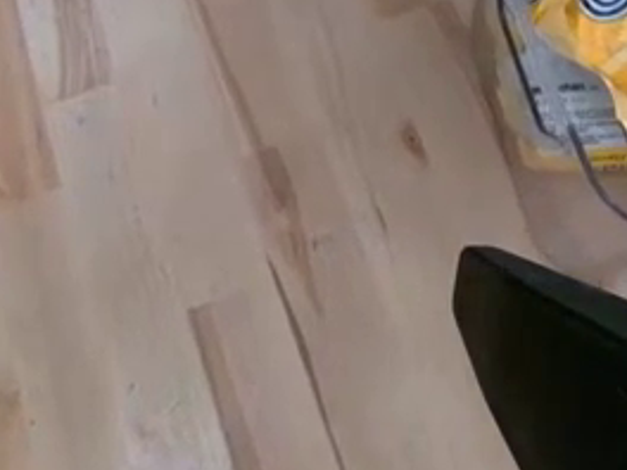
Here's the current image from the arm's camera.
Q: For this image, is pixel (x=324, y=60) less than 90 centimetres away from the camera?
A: yes
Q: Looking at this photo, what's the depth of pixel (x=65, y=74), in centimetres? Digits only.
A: 39.6
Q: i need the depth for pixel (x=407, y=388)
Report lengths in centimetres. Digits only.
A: 35.3
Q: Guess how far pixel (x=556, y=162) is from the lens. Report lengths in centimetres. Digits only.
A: 35.7
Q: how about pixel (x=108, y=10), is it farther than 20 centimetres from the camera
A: yes
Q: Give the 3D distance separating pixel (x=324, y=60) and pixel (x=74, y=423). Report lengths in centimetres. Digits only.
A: 21.4
